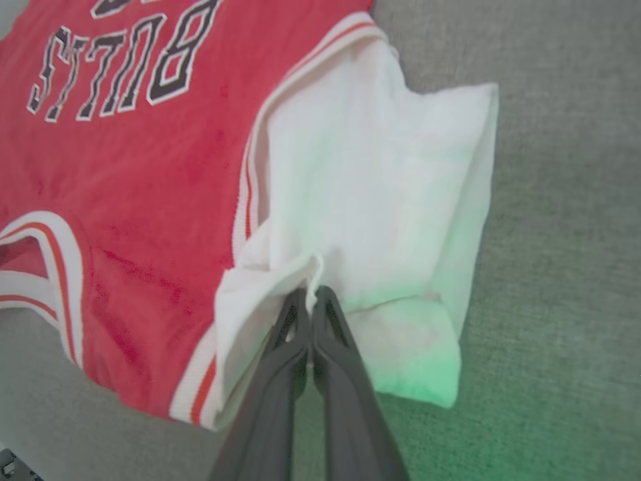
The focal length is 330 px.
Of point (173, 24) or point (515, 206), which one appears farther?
point (173, 24)

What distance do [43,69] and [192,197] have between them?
0.201 meters

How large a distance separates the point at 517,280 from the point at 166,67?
0.627 feet

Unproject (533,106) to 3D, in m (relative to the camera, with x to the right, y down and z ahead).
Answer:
(0.073, -0.046, 0.116)

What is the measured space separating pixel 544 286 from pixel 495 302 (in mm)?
15

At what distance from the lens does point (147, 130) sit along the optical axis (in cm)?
16.7

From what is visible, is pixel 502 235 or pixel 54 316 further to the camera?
pixel 54 316

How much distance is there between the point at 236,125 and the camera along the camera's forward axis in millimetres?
150

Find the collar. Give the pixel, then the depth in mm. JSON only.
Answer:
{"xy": [70, 276], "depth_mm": 150}

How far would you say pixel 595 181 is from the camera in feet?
0.346

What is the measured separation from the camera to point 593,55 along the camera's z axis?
11.5 centimetres

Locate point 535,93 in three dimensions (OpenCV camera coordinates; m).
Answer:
(0.074, -0.051, 0.117)

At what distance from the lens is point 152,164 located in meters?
0.157

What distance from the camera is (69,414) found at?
0.522ft

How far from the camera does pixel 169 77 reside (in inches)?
6.69

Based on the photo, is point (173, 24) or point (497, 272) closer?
point (497, 272)

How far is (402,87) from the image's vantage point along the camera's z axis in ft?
0.405

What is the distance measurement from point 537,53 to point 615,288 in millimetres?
85
